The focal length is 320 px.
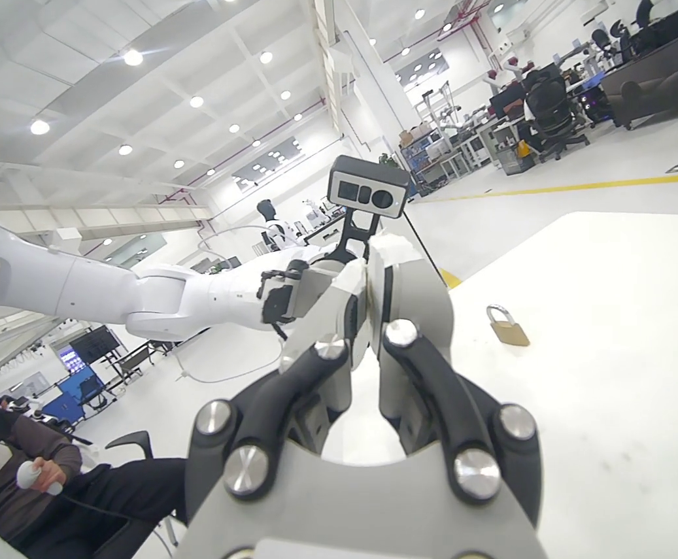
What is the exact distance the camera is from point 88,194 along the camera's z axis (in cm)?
509.3

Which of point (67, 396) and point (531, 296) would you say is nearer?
point (531, 296)

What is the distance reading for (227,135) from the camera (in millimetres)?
5969

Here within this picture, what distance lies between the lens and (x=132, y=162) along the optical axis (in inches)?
202.98

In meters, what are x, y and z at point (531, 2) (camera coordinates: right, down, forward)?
(3.660, -5.247, 5.166)

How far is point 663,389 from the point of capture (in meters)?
0.243

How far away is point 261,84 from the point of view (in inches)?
200.48

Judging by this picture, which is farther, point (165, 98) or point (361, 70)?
point (361, 70)

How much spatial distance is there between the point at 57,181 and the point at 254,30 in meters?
3.619

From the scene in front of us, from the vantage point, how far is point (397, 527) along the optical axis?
0.168 feet

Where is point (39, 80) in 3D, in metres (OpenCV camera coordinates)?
(-3.088, -2.033, 2.880)

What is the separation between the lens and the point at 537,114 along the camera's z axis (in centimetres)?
391.4

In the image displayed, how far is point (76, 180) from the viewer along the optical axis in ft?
15.128

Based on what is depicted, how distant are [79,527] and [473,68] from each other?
27.868 ft

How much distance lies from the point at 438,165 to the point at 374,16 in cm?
293.1

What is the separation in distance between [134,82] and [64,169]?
1819 millimetres

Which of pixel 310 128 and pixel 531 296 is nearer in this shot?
pixel 531 296

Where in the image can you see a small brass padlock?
(510,325)
